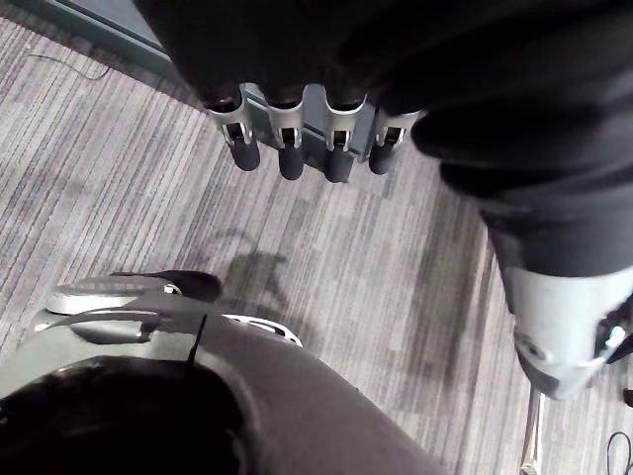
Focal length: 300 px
The straight-line distance between the surface at column 337, row 296 and the surface at column 140, row 102 is 0.516 meters.
A straight line from the surface at column 356, row 226 to the surface at column 165, row 344 would be 0.566 meters long.
By my estimate, the surface at column 430, row 302 is 0.736 meters from the camera.
A straight line from the surface at column 616, row 448 to the surface at column 57, row 263 would be 1.596 meters long.
In camera coordinates, the surface at column 165, row 344 has a depth of 0.138 meters.
